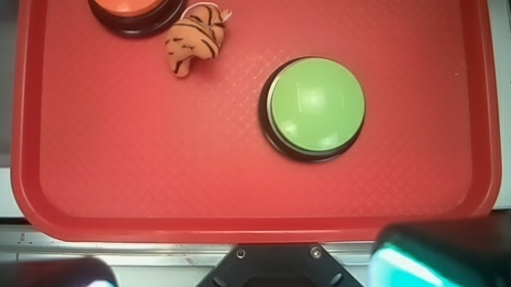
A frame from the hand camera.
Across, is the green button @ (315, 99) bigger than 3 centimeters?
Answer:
yes
